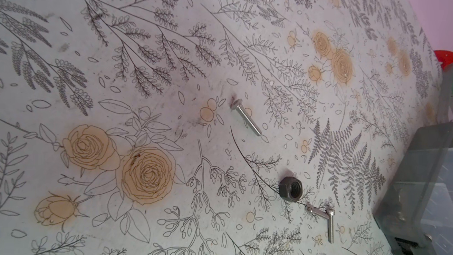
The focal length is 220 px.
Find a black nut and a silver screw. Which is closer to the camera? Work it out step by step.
Black nut: pixel (291, 187), depth ≈ 21.7 cm
Silver screw: pixel (237, 106), depth ≈ 18.8 cm
Compare the depths: 18.8 < 21.7
Closer to the camera: silver screw
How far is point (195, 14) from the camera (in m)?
0.182
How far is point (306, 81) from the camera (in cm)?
24.1
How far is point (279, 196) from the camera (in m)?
0.213
